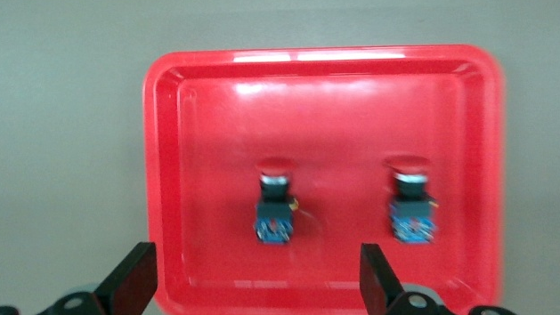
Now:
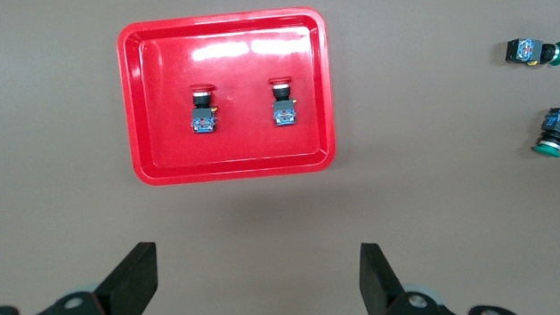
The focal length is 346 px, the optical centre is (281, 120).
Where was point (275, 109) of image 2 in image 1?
[398, 214]
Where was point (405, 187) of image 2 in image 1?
out of view
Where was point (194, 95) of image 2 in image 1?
[263, 180]
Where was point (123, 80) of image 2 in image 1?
[147, 143]
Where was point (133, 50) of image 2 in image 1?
[168, 96]
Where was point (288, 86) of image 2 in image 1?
[424, 179]
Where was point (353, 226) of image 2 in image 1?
out of view
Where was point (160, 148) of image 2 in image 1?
[198, 253]
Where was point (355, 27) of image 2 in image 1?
[542, 80]
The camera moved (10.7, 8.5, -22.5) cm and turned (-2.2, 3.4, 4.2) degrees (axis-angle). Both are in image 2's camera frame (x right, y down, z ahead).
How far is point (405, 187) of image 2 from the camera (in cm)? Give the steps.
Match in image 1: out of view, so can't triangulate
Estimated depth ≈ 59.4 cm
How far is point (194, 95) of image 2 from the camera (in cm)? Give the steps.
Match in image 1: (263, 180)
Lens distortion: small
With the camera's turn undone = (263, 180) rotated by (2.2, -3.4, -4.2) degrees = (246, 169)
Shift in y = 169 - 95 = 74 px
Pixels from centre = 169 - 120 = 49 px
Depth = (focal length * move down - pixels from centre * move ahead) / shift = (346 * 8.5 - 49 * (-22.5)) / 74 = (2941 - (-1102.5)) / 74 = 4043.5 / 74 = 54.6 cm
